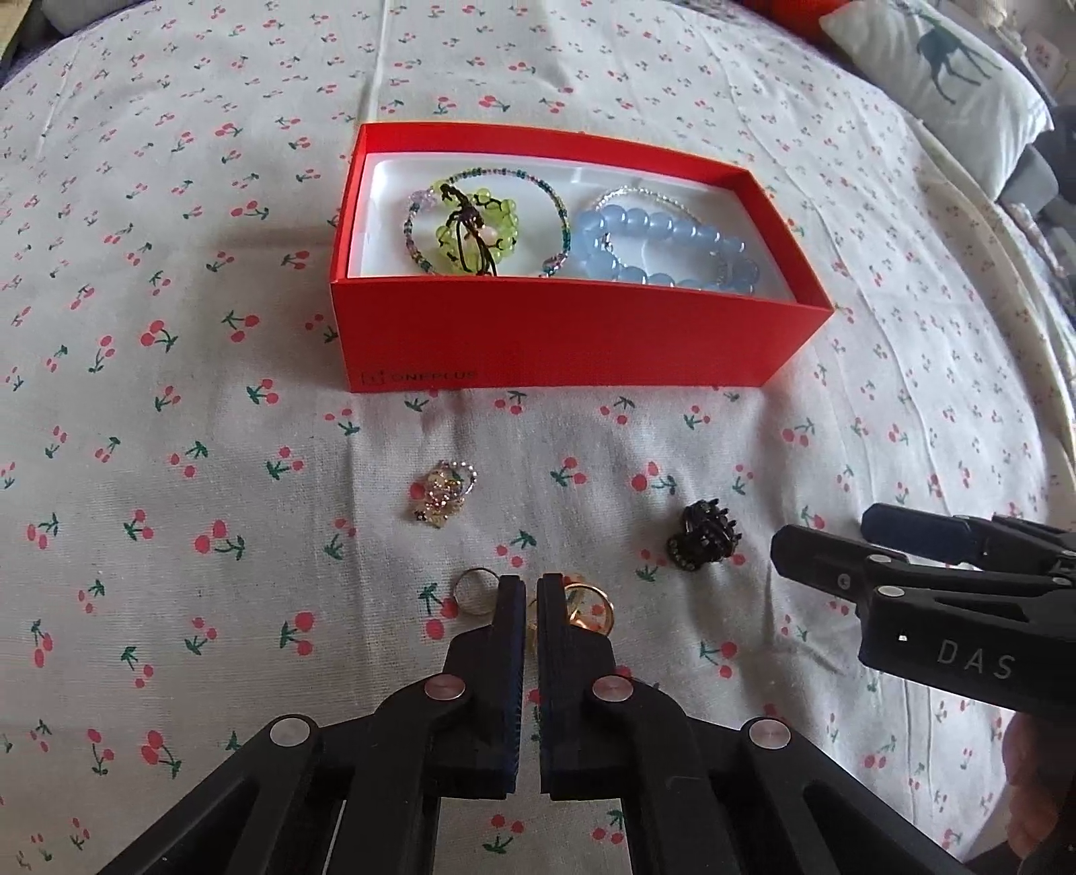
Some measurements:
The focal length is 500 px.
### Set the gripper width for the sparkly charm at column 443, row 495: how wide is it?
1.6 centimetres

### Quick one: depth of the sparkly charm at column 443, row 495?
16.1 centimetres

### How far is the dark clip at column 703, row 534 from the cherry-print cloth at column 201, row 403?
18.4 centimetres

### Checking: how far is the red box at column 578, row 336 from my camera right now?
15.8 centimetres

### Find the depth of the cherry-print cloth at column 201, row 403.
14.5 centimetres

